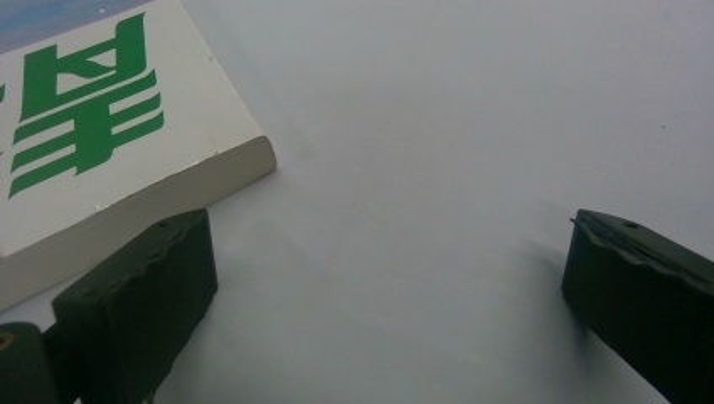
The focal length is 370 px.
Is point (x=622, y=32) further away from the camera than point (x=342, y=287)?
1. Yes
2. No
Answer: 1
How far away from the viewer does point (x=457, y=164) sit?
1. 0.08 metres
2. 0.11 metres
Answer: 2
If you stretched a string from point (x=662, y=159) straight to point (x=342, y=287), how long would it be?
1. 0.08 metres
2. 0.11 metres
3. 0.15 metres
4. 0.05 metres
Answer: 2
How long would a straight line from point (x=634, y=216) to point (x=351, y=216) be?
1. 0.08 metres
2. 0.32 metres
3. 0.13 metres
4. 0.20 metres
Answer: 1
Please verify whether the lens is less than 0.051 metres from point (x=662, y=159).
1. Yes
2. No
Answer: 2
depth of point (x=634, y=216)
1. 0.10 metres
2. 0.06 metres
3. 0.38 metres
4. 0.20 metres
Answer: 1
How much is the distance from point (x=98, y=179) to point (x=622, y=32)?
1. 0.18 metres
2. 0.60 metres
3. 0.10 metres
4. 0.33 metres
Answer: 1
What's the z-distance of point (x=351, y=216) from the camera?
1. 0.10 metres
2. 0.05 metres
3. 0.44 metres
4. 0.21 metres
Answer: 1
